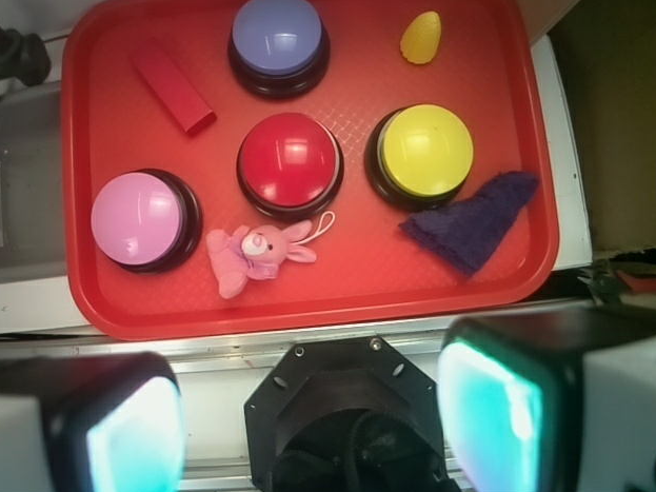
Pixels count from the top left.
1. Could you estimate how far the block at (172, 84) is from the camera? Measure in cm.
28.0cm
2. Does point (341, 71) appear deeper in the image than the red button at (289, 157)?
yep
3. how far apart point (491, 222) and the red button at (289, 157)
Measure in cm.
17.3cm
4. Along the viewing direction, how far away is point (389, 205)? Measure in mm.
295mm
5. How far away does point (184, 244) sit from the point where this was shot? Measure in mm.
266mm
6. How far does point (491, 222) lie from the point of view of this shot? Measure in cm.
28.8cm
